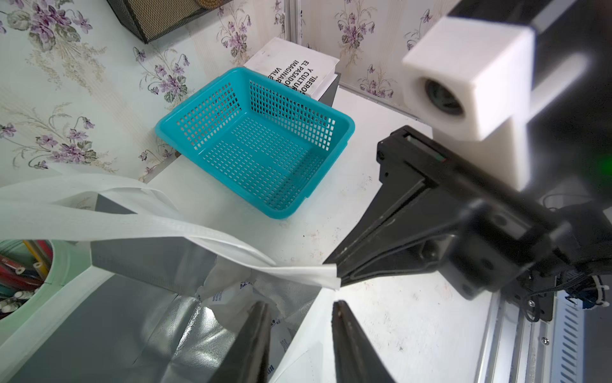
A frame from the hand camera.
- the spot at (406, 81) z-depth: 3.4 in
- the spot at (137, 107) depth from viewpoint: 18.0 in
- depth at the spot at (383, 259): 5.0 in
- distance from camera to the spot at (332, 258): 5.4 in
- the spot at (146, 99) distance to camera: 18.3 in
- viewer distance to the spot at (412, 342): 13.6 in
- the spot at (527, 120) depth from viewpoint: 2.8 in
